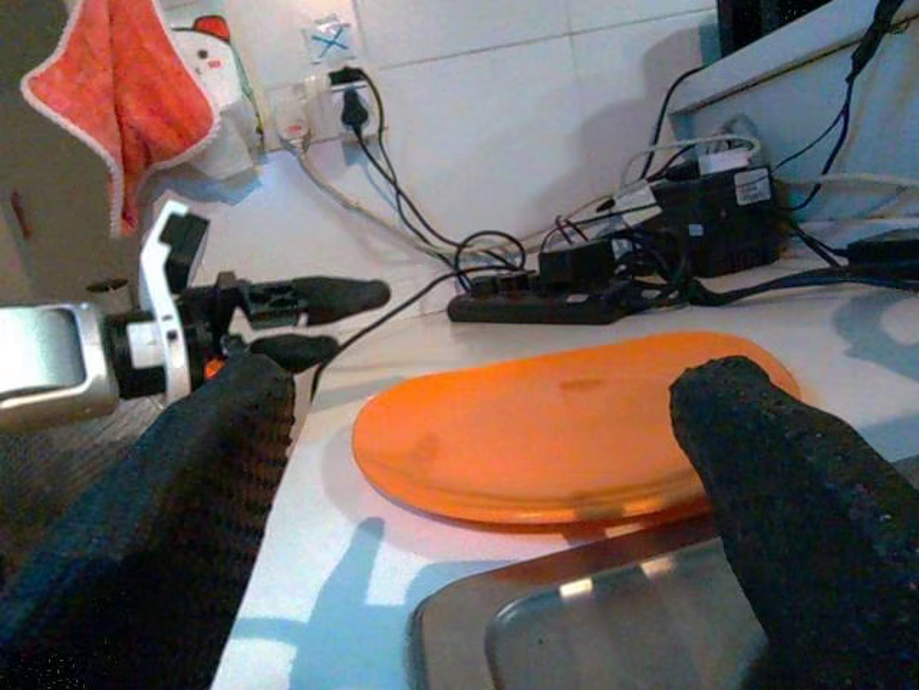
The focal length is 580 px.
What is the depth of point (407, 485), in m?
0.26
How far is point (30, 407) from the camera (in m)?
0.26
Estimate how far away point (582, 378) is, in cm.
36.1
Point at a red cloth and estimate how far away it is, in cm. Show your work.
Position in the image: (135, 85)
Edges: (75, 136), (185, 62)
Apparent span = sqrt((185 - 75)^2 + (136 - 62)^2) = 133 px
Actual span: about 14.0 cm
Distance from the camera = focal length * actual span / apparent span = 580 * 14.0 / 133 = 61.1 cm
